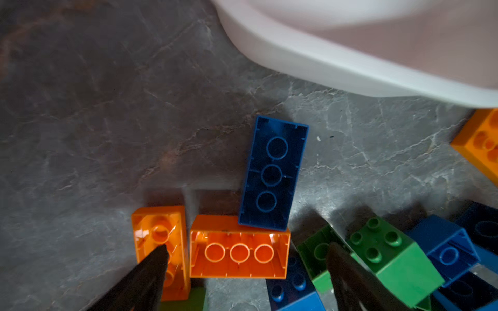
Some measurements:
### In the camera image, which way should you not move to go from the blue brick at pixel (x=279, y=140) toward the green brick at pixel (x=391, y=254), left or right?
Left.

### From the camera's view, a person staring at the orange brick at pixel (x=232, y=251) hears 'look at the green brick at pixel (x=391, y=254)'. Which way do they turn, left or right?
Right.

### Which side of the photo, bottom or top, should a crop start from so that the blue brick at pixel (x=279, y=140) disappears before the orange brick at pixel (x=232, y=251)?
Top.

